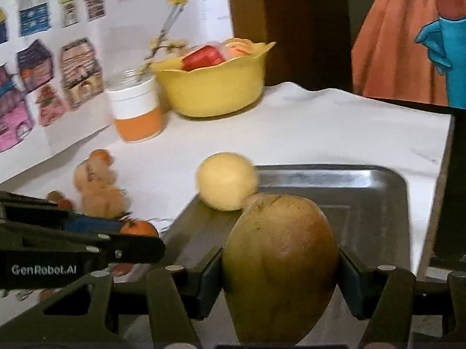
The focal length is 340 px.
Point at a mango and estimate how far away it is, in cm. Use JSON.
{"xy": [280, 259], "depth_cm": 11.0}
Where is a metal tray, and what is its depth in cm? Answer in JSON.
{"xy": [364, 202], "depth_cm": 30.8}
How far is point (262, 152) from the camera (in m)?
0.43
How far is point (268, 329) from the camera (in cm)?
11.1
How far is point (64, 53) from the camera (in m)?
0.41
